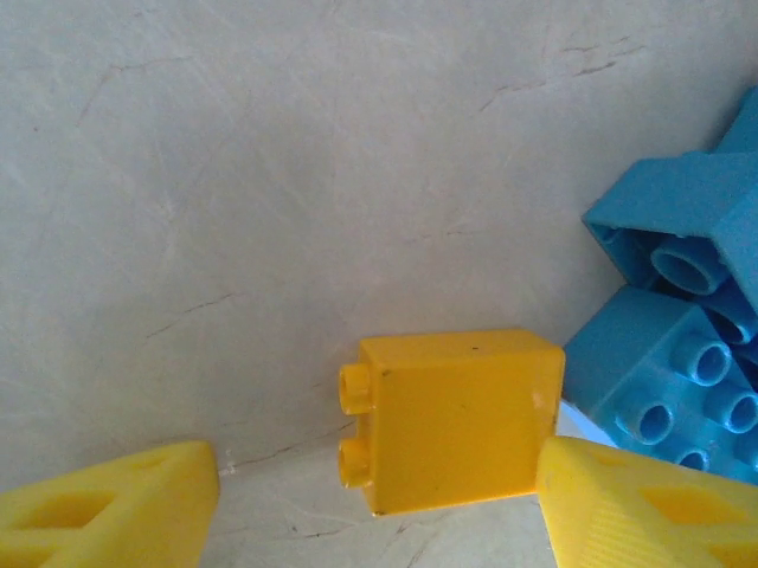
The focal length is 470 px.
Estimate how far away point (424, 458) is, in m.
0.087
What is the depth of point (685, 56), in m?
0.100
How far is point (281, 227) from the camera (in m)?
0.086
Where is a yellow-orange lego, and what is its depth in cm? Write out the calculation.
Pixel: (456, 408)
Edges: (356, 427), (555, 415)
Apparent span = sqrt((555 - 356)^2 + (427 - 415)^2) = 199 px
Real span ≈ 4.0 cm
Distance from the camera = focal length * real span / apparent span = 470 * 4.0 / 199 = 9.4 cm
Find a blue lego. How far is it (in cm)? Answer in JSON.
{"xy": [654, 375], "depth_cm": 9.1}
